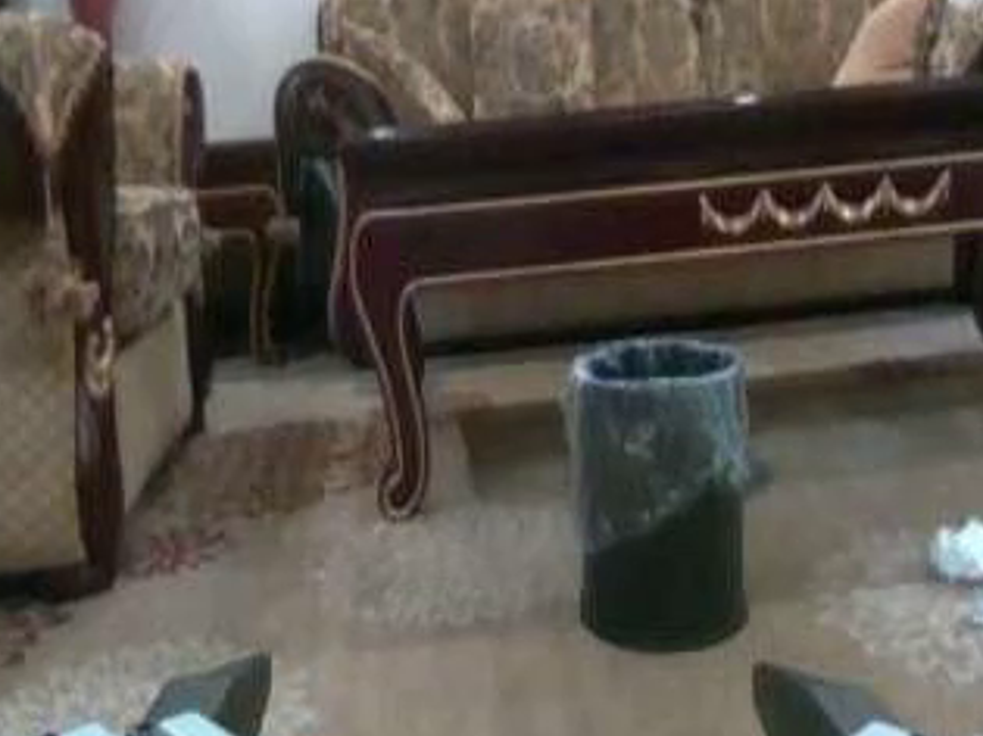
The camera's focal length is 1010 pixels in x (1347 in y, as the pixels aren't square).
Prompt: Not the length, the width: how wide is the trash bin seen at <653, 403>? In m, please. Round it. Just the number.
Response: 0.2

